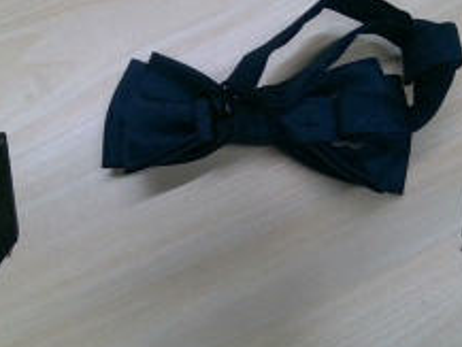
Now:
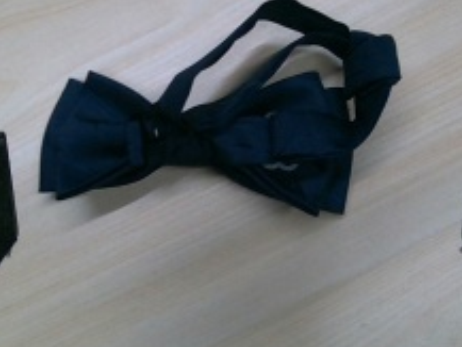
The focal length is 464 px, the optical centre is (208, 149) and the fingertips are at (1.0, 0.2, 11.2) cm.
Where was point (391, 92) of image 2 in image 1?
[455, 75]
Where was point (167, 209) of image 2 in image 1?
[229, 187]
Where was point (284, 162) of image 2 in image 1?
[350, 141]
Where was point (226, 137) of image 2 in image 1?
[293, 116]
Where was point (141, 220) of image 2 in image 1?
[203, 197]
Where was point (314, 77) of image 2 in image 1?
[374, 63]
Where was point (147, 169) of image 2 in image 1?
[212, 146]
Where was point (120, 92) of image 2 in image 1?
[185, 72]
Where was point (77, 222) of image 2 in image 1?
[139, 198]
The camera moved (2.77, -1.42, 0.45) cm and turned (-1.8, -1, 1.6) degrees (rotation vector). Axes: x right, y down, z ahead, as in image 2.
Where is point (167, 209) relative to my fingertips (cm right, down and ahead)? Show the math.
In image 1: (229, 187)
Lens distortion: small
Without the rotation = (229, 187) rotated by (1.8, 1, -1.6) degrees = (238, 172)
Shift in x = 238 − 167 = 71 px
Pixels from centre = 238 − 208 = 30 px
Depth = (focal length × move right − pixels from centre × move ahead) / shift = (464 × 2.77 − 30 × 0.45) / 71 = (1285.28 − 13.5) / 71 = 1271.78 / 71 = 17.9 cm
Right of the camera = (x − centre x) × depth / focal length = (167 − 208) × 17.9 / 464 = -1.6 cm
Down from the camera = (y − centre y) × depth / focal length = (209 − 149) × 17.9 / 464 = 2.3 cm
From the fingertips = (right, down, depth) − fingertips = (-1.6, 2.3, 17.9) − (1.0, 0.2, 11.2) = (-2.6, 2.1, 6.7) cm
If I closed now, would that point be between the fingertips? no
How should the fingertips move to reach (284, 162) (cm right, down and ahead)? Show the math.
In image 1: (350, 141)
Lens distortion: small
Without the rotation = (350, 141) rotated by (1.8, 1, -1.6) degrees = (359, 122)
Shift in x = 359 − 284 = 75 px
Pixels from centre = 359 − 208 = 151 px
Depth = (focal length × move right − pixels from centre × move ahead) / shift = (464 × 2.77 − 151 × 0.45) / 75 = (1285.28 − 67.95) / 75 = 1217.33 / 75 = 16.2 cm
Right of the camera = (x − centre x) × depth / focal length = (284 − 208) × 16.2 / 464 = 2.7 cm
Down from the camera = (y − centre y) × depth / focal length = (162 − 149) × 16.2 / 464 = 0.5 cm
From the fingertips = (right, down, depth) − fingertips = (2.7, 0.5, 16.2) − (1.0, 0.2, 11.2) = (1.7, 0.3, 5.0) cm
If I closed now, would that point be between the fingertips? no
